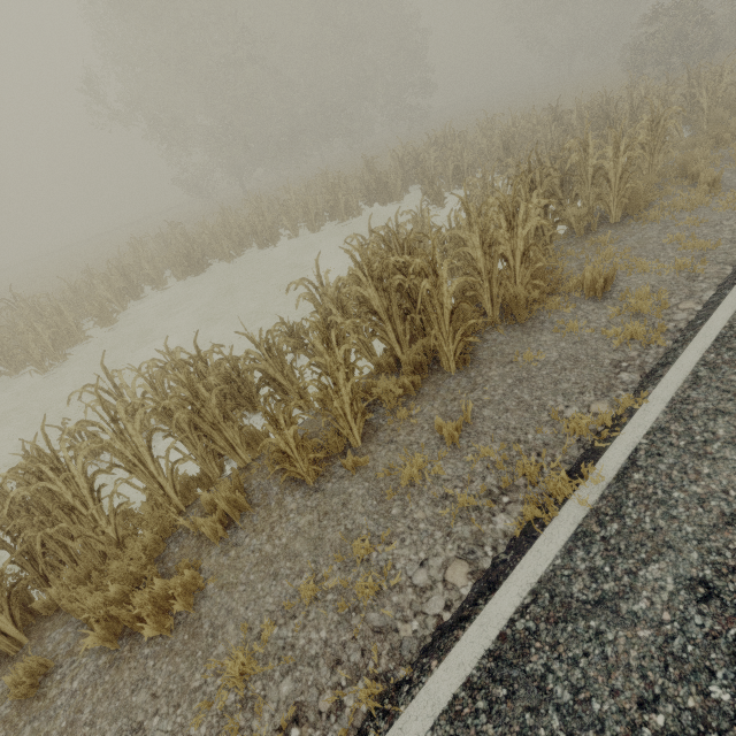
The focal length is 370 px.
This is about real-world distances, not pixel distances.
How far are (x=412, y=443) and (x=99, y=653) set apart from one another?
3.52m

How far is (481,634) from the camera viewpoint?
2.51 metres

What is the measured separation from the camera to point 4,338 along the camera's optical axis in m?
10.8

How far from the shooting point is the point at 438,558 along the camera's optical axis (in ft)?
10.3

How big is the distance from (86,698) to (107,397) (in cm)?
807

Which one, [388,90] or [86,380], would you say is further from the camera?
[388,90]

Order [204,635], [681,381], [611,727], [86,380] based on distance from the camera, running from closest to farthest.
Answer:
1. [611,727]
2. [204,635]
3. [681,381]
4. [86,380]

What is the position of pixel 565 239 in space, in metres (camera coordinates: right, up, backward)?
(4.14, 2.69, -7.72)

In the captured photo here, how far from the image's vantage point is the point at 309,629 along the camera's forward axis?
2984 mm

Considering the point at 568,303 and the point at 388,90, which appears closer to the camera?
the point at 568,303

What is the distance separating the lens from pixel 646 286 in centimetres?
543

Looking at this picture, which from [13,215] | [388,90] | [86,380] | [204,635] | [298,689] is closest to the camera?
[298,689]

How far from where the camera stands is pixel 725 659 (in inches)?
81.1

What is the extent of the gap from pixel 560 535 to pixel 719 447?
61.3 inches

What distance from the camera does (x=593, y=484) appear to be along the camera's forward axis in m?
3.04

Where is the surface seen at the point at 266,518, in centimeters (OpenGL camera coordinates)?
(-111, -163, -400)

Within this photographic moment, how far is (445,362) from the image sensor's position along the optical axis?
512 centimetres

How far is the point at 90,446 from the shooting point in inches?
167

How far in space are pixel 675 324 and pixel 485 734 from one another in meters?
4.85

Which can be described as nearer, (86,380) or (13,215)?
(86,380)
